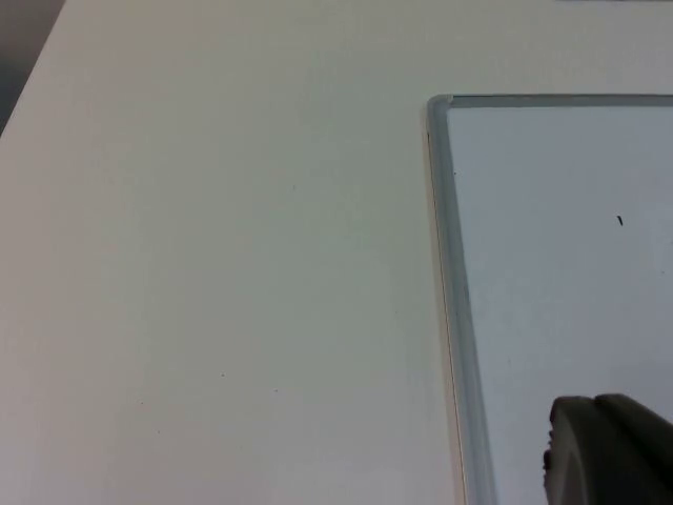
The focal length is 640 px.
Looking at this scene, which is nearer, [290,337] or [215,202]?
[290,337]

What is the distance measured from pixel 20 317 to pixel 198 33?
0.355 m

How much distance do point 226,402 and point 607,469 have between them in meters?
0.342

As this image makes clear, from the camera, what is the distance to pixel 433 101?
23.29 inches

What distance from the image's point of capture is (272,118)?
0.581 meters

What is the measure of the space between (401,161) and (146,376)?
27.0 cm

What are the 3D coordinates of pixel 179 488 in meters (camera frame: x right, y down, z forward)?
(-0.093, 0.130, 0.376)

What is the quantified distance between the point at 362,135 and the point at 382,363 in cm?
22.9

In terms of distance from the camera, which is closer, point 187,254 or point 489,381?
point 489,381

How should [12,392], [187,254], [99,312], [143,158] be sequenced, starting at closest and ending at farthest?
1. [12,392]
2. [99,312]
3. [187,254]
4. [143,158]

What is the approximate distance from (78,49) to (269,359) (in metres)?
0.408

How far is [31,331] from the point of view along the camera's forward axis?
44.0 cm

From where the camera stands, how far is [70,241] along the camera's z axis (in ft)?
1.605

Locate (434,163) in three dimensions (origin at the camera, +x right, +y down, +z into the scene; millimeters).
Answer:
(79, -85, 542)

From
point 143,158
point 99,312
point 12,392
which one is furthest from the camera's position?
point 143,158

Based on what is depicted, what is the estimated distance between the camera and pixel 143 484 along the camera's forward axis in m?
0.377

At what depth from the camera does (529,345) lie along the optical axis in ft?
1.421

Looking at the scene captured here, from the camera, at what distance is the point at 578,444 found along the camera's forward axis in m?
0.100

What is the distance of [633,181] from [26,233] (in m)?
0.479

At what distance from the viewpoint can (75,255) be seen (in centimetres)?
48.1

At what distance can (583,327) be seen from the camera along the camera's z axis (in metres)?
0.442

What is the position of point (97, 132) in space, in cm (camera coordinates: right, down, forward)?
(-21.2, -11.5, 56.7)

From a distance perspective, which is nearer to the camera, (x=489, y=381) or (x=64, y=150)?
(x=489, y=381)
